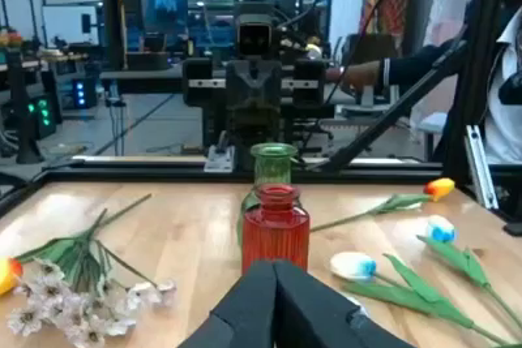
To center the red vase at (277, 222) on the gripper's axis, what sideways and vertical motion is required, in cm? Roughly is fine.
right 2 centimetres, down 6 centimetres
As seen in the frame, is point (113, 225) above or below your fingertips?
above
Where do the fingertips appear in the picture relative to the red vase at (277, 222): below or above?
below
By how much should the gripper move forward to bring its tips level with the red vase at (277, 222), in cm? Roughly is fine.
20 centimetres
